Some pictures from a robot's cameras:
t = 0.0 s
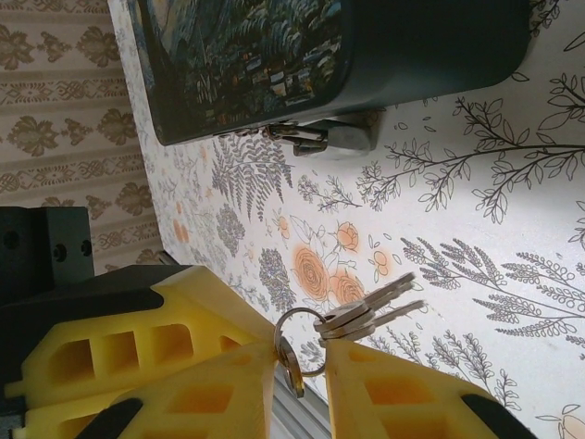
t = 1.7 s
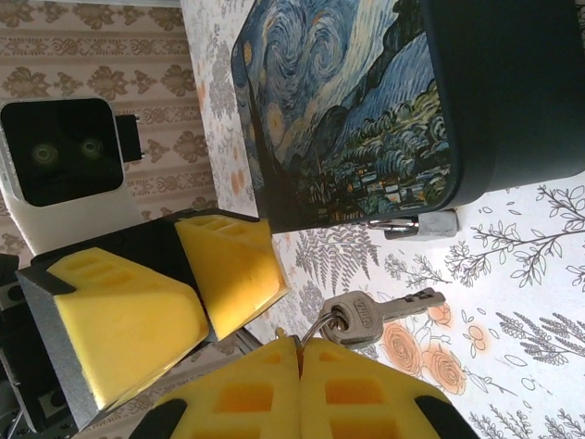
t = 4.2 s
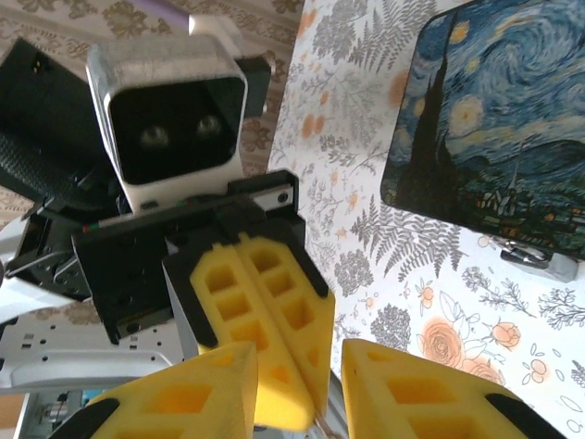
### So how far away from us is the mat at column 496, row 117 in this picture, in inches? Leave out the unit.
7.1

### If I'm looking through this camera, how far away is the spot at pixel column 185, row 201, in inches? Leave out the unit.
6.0

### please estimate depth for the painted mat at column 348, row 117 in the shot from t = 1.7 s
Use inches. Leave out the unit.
5.3

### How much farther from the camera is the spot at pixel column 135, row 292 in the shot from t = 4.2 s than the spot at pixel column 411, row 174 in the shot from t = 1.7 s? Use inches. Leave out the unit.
1.5

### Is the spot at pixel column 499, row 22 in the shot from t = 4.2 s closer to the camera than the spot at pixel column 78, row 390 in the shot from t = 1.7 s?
No

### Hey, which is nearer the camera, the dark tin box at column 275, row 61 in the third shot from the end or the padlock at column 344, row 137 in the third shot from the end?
dark tin box

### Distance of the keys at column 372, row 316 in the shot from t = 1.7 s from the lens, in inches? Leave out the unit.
3.9

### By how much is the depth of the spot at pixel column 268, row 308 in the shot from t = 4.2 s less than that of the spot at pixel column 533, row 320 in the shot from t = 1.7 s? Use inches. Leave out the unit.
1.7

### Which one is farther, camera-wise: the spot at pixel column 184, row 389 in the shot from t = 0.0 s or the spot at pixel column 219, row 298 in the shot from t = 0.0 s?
spot at pixel column 219, row 298 in the shot from t = 0.0 s

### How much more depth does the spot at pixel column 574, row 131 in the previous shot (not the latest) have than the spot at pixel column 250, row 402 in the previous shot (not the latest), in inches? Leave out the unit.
1.9

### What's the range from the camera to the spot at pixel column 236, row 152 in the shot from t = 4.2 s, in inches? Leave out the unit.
5.7

